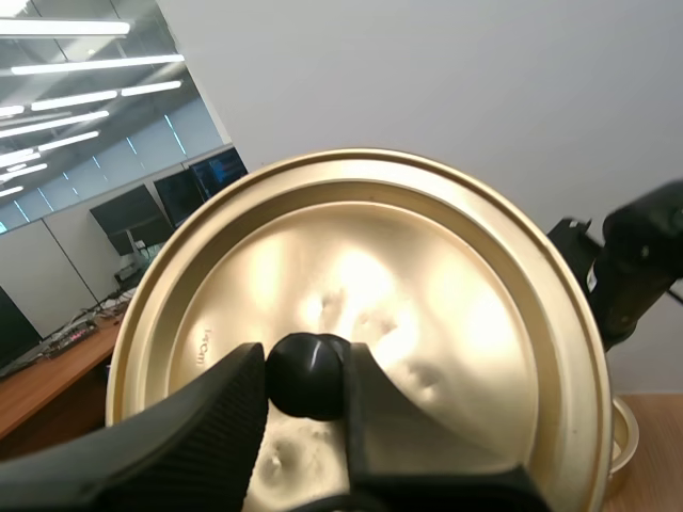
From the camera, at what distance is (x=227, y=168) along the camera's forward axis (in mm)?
3669

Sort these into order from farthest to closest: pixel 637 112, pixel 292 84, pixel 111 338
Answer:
1. pixel 111 338
2. pixel 292 84
3. pixel 637 112

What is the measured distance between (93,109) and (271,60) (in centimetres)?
421.1

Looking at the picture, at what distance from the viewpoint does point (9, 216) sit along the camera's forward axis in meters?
3.40

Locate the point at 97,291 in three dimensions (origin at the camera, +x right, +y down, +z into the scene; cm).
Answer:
(-160.6, 23.5, 263.0)

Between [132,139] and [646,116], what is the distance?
4.51 m

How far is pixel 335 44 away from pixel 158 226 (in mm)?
2433

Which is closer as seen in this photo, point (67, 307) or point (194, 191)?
point (67, 307)

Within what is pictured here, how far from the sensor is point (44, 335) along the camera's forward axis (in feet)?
7.67

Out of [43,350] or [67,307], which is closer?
[43,350]

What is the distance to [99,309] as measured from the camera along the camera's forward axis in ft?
8.09

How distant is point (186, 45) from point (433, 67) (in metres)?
0.37

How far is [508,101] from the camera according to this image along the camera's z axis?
491 millimetres

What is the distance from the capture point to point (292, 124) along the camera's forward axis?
60.8 centimetres

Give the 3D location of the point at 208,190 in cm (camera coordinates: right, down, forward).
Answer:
(-117.6, -54.2, 347.2)

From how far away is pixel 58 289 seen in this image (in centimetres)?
243.1

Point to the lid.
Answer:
(427,321)

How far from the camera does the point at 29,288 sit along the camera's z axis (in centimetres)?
230.9
